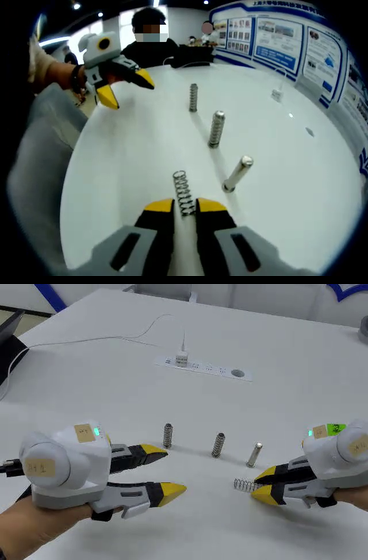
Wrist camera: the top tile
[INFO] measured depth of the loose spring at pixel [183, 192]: 12.3 cm
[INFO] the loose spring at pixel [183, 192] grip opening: 1.6 cm
